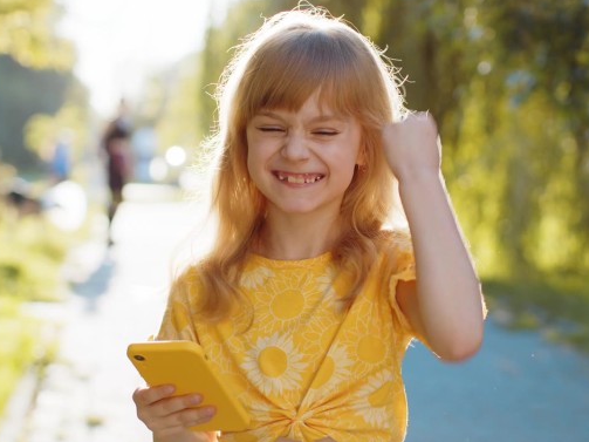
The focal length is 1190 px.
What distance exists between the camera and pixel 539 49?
6761 millimetres

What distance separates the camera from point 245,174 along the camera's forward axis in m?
2.74

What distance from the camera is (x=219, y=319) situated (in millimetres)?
2488

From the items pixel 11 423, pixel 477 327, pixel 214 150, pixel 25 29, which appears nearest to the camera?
pixel 477 327

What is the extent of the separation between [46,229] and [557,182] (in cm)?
878

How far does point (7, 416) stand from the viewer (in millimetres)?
6103

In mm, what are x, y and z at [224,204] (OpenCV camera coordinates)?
(-163, -38, 2757)

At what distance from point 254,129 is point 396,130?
402mm

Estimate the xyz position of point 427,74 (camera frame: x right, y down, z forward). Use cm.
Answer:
(148, -162, 1319)

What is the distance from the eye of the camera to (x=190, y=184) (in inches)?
137

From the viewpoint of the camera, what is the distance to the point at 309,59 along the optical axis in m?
2.47

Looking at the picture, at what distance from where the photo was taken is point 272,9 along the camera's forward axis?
13568 mm

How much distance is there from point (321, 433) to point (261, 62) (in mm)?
784

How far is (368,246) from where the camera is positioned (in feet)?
8.26

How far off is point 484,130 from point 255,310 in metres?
10.7

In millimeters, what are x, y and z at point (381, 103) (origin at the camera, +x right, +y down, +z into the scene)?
(184, -249, 2529)

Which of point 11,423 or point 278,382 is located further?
point 11,423

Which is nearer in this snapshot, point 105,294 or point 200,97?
point 105,294

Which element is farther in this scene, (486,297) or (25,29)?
(25,29)

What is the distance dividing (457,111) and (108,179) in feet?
16.0

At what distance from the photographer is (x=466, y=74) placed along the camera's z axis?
12.7m

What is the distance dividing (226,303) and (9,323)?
271 inches

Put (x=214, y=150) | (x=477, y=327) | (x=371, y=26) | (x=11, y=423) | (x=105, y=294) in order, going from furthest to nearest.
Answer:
(x=371, y=26) > (x=105, y=294) > (x=11, y=423) > (x=214, y=150) > (x=477, y=327)
